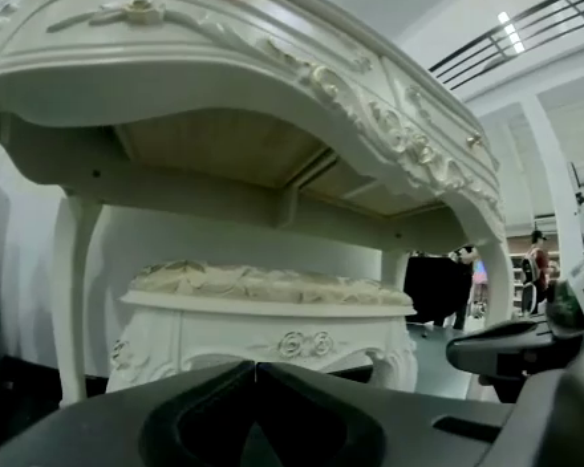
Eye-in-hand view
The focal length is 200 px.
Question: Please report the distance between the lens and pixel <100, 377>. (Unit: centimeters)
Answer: Looks like 27.6 cm.

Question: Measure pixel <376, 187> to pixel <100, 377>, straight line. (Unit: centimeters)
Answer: Looks like 80.0 cm.

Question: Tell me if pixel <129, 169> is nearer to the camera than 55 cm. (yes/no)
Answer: Yes

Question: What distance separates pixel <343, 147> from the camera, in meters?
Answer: About 0.171 m.

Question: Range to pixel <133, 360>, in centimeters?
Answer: Maybe 11.2 cm.

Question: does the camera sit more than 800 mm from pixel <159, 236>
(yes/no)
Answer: No

